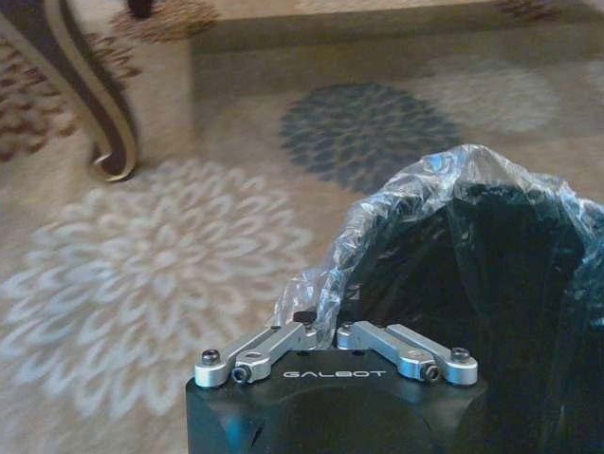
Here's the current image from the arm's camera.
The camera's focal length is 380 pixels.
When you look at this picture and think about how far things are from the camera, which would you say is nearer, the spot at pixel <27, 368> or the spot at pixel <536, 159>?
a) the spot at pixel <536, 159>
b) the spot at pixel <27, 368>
b
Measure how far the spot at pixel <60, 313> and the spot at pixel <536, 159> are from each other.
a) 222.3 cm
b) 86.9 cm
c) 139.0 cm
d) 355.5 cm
b
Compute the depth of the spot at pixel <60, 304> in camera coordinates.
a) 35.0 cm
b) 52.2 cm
b
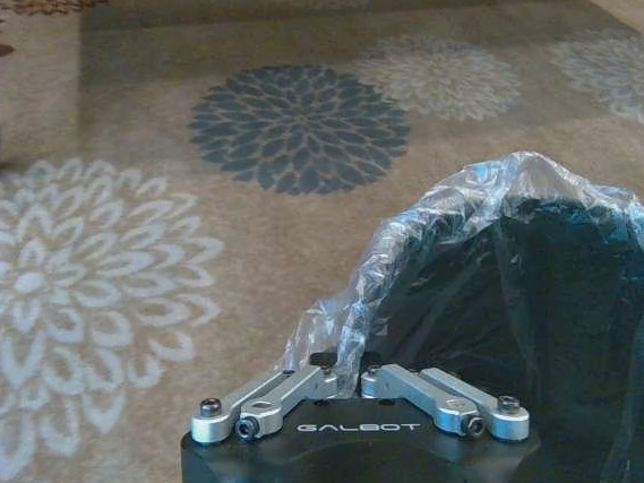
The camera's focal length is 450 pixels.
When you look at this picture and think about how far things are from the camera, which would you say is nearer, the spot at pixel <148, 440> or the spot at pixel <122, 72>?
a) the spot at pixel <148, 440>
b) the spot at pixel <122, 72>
a
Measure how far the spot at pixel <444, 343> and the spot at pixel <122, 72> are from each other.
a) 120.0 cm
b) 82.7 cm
b
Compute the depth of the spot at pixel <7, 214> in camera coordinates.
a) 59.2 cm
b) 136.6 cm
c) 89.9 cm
a
